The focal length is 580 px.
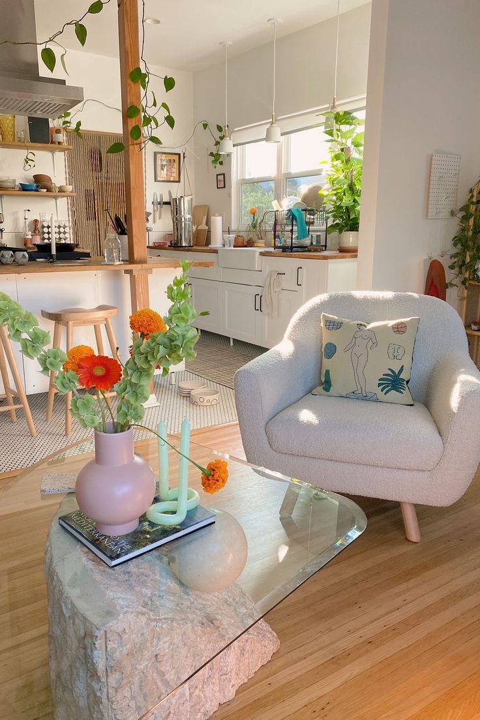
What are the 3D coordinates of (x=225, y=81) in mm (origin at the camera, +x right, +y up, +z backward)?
(-143, 2845, -5910)

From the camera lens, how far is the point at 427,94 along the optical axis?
3643mm

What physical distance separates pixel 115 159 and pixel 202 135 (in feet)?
3.31

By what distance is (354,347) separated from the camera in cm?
225

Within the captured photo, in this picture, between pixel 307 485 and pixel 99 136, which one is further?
pixel 99 136

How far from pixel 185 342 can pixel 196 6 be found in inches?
171

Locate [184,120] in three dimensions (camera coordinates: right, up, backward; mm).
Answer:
(-621, 2661, -6434)

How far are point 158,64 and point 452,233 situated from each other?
3.87 m

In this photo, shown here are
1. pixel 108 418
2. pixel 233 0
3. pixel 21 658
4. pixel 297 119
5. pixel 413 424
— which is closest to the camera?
pixel 21 658

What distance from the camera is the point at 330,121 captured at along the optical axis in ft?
14.6

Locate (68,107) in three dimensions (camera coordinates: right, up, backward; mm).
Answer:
(-1155, 1700, -3898)

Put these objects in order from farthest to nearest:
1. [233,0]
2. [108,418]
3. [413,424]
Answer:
[233,0], [413,424], [108,418]

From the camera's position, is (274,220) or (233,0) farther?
(274,220)

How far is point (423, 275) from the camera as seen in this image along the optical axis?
3943 mm

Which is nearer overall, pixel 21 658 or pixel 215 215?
pixel 21 658

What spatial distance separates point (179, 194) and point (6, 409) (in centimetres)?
414

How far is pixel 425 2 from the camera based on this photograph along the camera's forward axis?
11.5 feet

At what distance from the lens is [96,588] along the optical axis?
108cm

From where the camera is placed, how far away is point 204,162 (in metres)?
6.41

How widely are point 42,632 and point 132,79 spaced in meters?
2.79

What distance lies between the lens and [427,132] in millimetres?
3711

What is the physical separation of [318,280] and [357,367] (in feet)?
6.41

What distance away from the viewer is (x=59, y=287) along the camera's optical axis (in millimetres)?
3439
